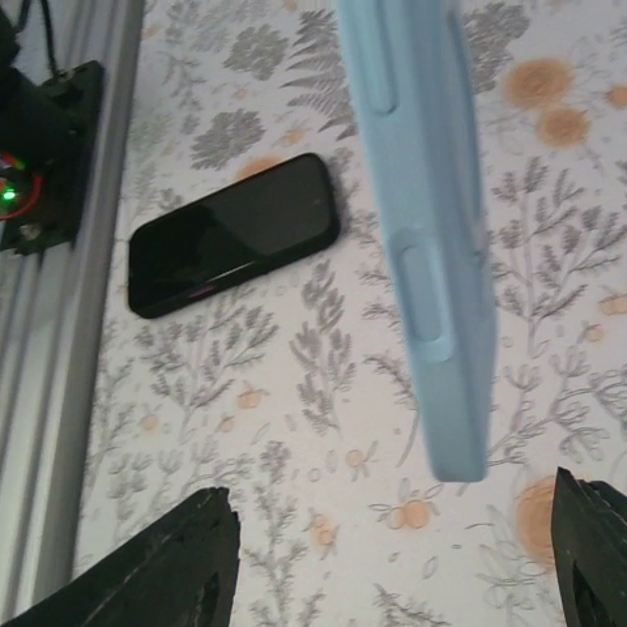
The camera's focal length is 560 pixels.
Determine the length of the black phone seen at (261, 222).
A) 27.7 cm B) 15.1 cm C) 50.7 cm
B
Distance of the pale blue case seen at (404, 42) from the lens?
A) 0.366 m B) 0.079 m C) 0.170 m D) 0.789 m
B
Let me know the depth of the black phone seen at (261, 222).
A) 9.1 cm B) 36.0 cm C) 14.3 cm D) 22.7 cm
B
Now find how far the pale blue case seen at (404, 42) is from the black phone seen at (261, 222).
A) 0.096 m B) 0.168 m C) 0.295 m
C
